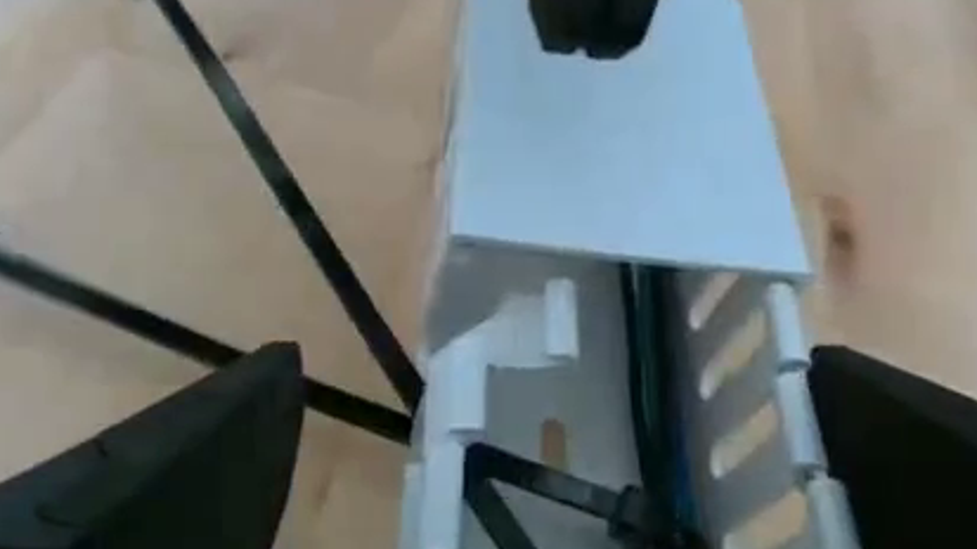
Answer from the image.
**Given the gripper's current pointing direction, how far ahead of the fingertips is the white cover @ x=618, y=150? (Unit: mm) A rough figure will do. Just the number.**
15

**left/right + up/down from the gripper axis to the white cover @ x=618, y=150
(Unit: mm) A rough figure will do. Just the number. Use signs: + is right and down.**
[8, -31]

